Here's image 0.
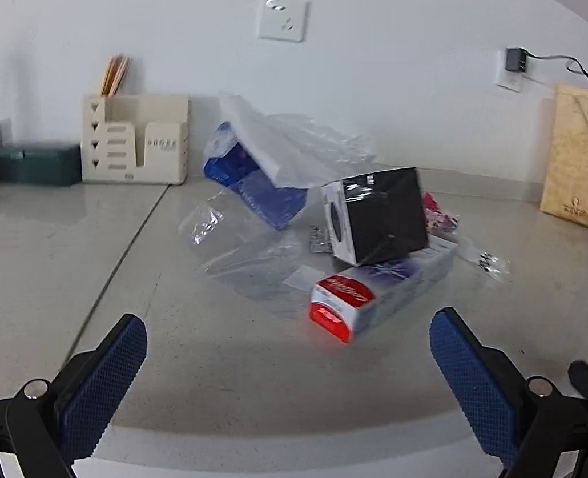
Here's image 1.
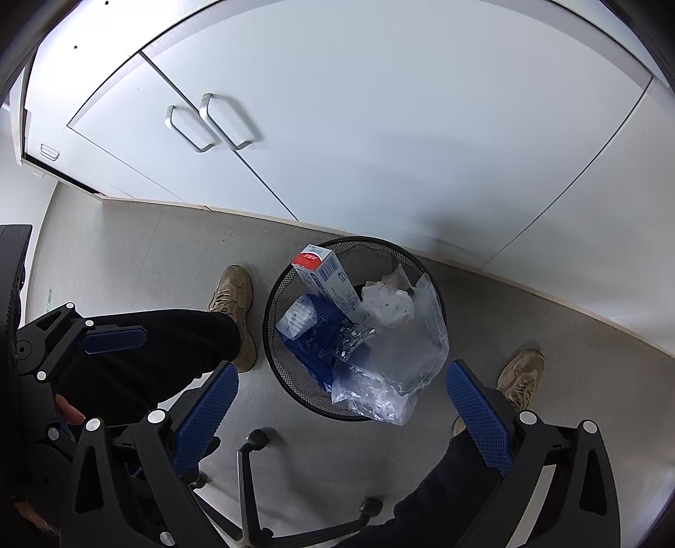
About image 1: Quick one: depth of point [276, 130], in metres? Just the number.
0.276
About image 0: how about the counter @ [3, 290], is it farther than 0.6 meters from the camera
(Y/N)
N
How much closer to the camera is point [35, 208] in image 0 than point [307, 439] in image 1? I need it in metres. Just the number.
0.153
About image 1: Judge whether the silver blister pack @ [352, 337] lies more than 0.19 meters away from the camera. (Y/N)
Y
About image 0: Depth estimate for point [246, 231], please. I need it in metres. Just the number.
0.480
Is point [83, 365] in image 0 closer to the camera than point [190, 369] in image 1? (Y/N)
Y
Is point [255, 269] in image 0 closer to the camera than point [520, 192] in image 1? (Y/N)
N
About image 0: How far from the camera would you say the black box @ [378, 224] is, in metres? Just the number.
0.324
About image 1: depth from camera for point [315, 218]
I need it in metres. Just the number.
0.558
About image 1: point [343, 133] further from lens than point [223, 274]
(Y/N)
N
